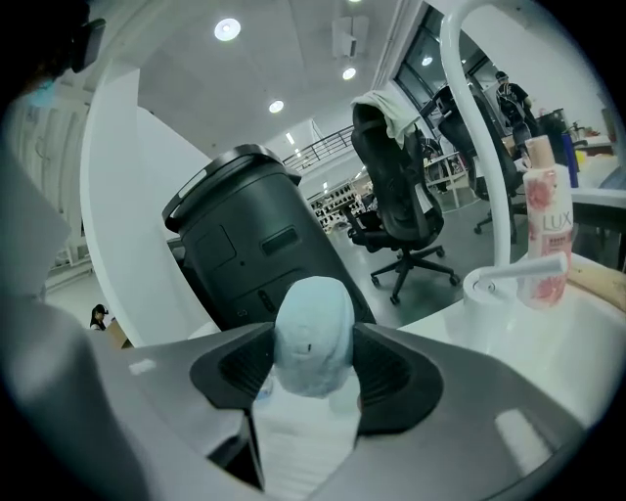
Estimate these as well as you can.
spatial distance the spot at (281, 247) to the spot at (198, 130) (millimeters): 6001
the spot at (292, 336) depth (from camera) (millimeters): 86
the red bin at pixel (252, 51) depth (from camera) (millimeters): No red bin in view.
